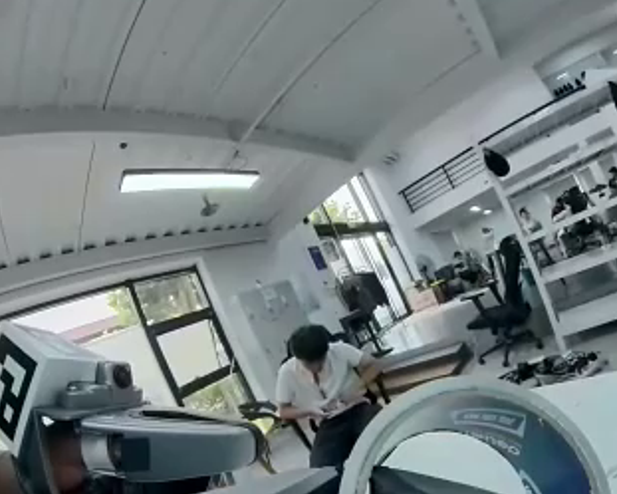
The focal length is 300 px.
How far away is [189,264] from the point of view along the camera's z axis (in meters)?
4.167

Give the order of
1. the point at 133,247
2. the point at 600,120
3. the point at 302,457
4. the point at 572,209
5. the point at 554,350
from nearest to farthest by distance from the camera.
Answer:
the point at 554,350, the point at 302,457, the point at 133,247, the point at 572,209, the point at 600,120

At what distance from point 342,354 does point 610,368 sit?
1.787 meters

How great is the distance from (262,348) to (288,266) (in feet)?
5.882

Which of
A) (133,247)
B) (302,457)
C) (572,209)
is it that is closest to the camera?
(302,457)

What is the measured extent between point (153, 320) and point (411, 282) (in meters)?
4.913

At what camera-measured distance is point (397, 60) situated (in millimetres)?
2551

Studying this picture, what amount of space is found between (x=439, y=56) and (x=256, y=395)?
14.742 ft

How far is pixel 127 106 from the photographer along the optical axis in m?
1.918

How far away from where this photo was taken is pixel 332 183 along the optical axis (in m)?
3.997

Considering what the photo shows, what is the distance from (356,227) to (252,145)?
11.509 ft

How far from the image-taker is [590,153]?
176.0 centimetres

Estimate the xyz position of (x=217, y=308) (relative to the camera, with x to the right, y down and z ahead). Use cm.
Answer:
(-126.3, 80.1, 403.6)

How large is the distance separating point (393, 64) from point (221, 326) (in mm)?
3661

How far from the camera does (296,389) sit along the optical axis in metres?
1.527

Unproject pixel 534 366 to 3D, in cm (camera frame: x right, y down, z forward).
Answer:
(159.1, 77.4, 161.6)

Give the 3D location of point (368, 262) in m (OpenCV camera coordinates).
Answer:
(1.149, 0.288, 5.779)

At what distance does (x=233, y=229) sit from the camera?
4.523 meters

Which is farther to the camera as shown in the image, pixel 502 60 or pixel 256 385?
pixel 256 385

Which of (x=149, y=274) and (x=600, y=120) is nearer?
(x=149, y=274)

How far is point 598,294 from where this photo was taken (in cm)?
205.8

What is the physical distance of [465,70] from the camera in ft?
9.030
